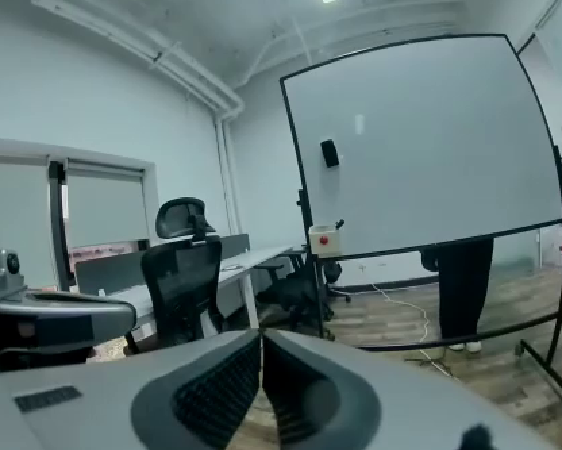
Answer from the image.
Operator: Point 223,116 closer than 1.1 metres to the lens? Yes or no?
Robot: no
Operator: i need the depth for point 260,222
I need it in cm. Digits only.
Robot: 286.7
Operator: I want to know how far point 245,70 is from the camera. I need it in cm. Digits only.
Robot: 250.5
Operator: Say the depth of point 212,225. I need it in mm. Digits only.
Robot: 2411
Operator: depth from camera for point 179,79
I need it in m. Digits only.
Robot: 1.890
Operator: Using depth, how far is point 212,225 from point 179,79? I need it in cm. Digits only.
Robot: 179.7
